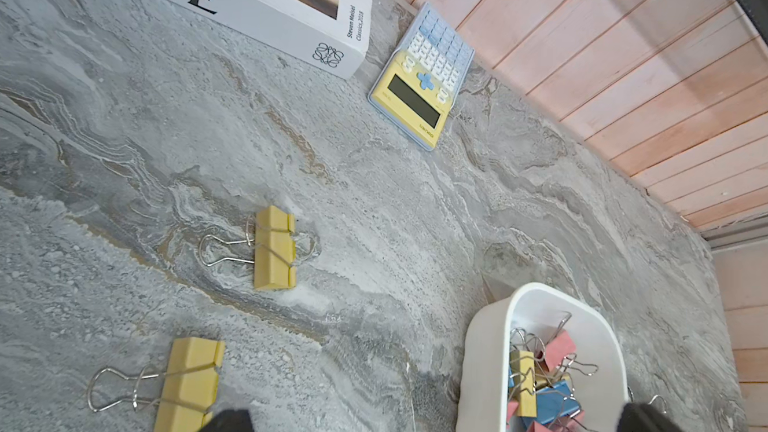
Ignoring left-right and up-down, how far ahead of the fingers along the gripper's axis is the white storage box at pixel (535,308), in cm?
Close to 22cm.
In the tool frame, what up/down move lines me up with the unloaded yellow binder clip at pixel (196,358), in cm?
Shift 8cm down.
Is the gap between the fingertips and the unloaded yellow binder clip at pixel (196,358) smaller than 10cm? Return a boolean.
false
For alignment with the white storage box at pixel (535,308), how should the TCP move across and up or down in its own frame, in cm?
Shift 9cm right and 16cm down.
